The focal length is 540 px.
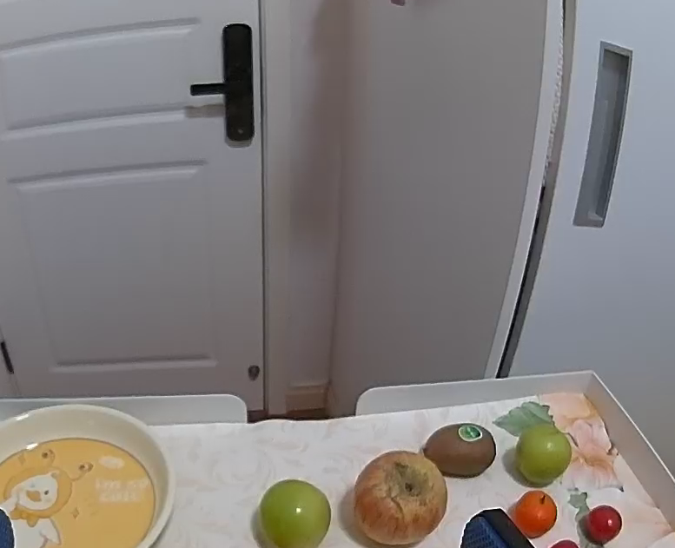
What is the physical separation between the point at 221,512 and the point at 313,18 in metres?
1.06

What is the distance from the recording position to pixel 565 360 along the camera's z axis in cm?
62.7

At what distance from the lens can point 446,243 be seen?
0.72 meters

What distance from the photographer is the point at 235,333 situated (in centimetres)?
143.1

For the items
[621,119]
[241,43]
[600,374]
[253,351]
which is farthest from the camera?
[253,351]

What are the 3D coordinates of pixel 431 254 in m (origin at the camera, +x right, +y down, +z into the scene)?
(0.138, -0.031, 0.777)

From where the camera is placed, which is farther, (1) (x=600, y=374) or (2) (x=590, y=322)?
(1) (x=600, y=374)

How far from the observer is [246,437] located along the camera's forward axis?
45.6 centimetres

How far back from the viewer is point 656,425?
2.511 feet

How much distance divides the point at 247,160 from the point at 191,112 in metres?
0.17

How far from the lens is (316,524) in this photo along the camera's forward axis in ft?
1.12

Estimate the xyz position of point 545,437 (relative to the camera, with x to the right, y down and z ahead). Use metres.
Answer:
(0.186, 0.133, 0.426)

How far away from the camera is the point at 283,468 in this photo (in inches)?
16.90

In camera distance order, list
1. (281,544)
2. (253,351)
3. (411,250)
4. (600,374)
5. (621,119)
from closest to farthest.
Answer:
(281,544)
(621,119)
(600,374)
(411,250)
(253,351)

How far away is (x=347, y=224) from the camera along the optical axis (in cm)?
127.5

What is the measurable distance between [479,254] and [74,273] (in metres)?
1.05

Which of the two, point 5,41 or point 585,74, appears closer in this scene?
point 585,74

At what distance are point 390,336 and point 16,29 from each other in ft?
3.45

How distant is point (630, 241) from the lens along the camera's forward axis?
0.57m

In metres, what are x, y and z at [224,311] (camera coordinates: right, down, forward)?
(-0.298, 0.097, 1.392)

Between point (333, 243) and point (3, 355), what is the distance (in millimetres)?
978

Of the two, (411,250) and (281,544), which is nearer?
(281,544)

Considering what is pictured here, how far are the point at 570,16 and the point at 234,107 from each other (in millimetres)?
853
